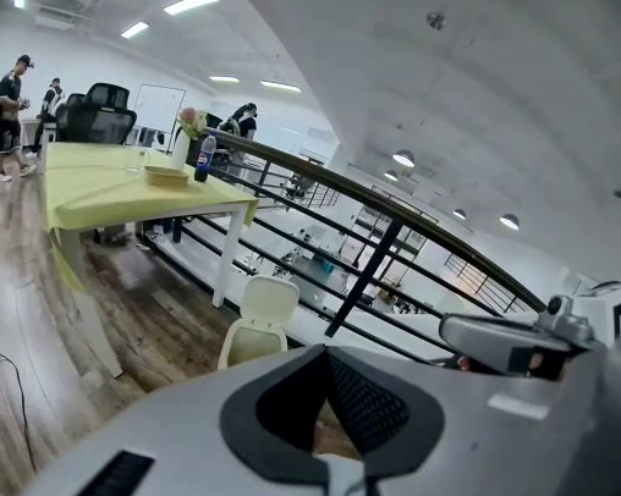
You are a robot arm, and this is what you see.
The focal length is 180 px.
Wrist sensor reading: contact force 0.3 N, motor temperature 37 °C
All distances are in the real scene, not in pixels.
Can you estimate how far point column 323, row 340 is from point column 155, row 346? Answer in a sentence.
The distance is about 96.3 cm.
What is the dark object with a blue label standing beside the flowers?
It is a bottle of soda.
From this vantage point, how far off is the spot at column 247, row 341? Answer in a sentence.
I'd estimate 70.2 cm.
How far apart are point column 338, row 89 and the spot at column 247, row 341 in real space, point to point? Answer in a sentence.
It's about 345.4 cm.
Work out how far point column 351, row 88 is from the camera's viewpoint. Tell me briefly.
251.7 cm.
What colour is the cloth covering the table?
The tablecloth is a pale yellow-green.
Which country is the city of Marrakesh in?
Morocco
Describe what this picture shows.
A tilted view of a bright indoor workspace shows a cloth-covered table with a bottle, a basket and a vase of flowers next to a black railing, with a few people in the background and part of the gripper in front.
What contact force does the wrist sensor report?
The wrist sensor reports a contact force of 0.3 N.
